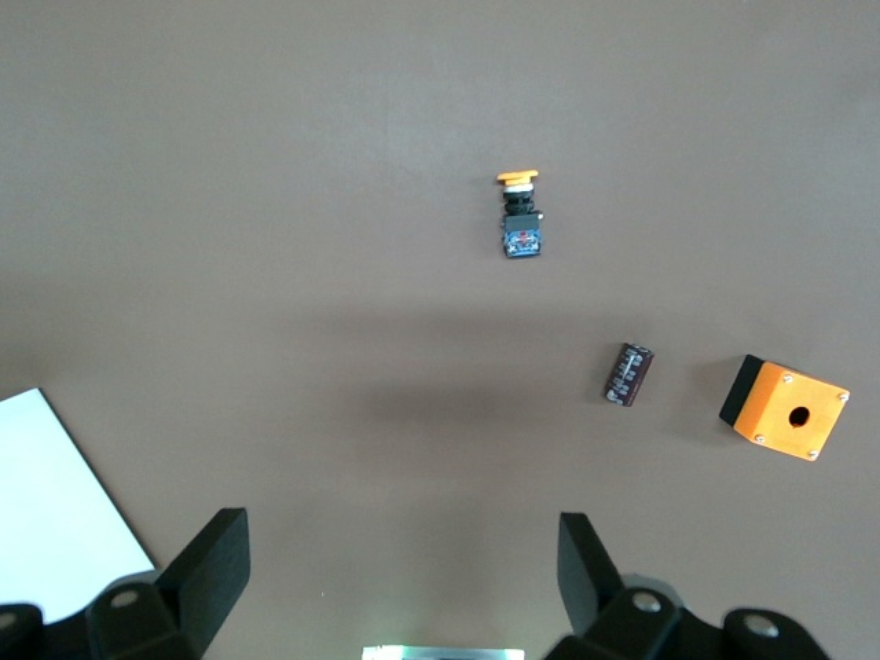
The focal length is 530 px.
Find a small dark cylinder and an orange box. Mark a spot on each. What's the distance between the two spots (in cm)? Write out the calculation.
Small dark cylinder: at (630, 376), depth: about 54.0 cm
Orange box: at (784, 407), depth: about 50.9 cm
Difference in the image plane: about 14.2 cm
Depth difference = 54.0 - 50.9 = 3.1 cm
Straight-line distance = sqrt(difference in the image plane^2 + depth difference^2) = sqrt(14.2^2 + 3.1^2) = 14.5 cm
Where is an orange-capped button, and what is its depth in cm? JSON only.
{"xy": [521, 217], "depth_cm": 50.5}
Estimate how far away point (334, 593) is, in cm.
63.0
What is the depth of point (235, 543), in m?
0.14
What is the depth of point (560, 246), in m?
0.54
